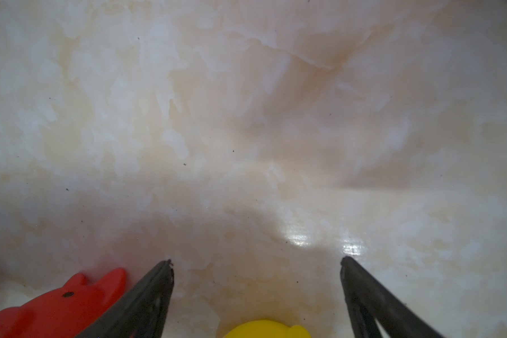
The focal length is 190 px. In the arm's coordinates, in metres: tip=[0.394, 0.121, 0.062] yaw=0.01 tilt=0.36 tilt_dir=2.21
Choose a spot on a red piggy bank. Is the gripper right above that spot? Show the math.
Red piggy bank: pixel (60, 304)
Going straight down, the gripper lands at: (271, 221)
Offset right in the picture ≈ -0.160 m
Offset up in the picture ≈ -0.063 m
Picture right, in the arm's axes = (cos(yaw), sin(yaw)) = (cos(0.01), sin(0.01)) = (1.000, 0.010)
Picture up, in the arm's axes = (-sin(yaw), cos(yaw)) = (-0.010, 1.000)
Move = offset right × picture right + offset up × picture up = -0.160 × (1.000, 0.010) + (-0.063) × (-0.010, 1.000) = (-0.159, -0.065) m
New position = tip + move = (0.394, 0.121) + (-0.159, -0.065) = (0.235, 0.056) m
Distance to move = √((-0.159)² + (-0.065)²) = 0.172 m
Lined up (within 0.02 m)? 0.172 ≥ 0.02, so no
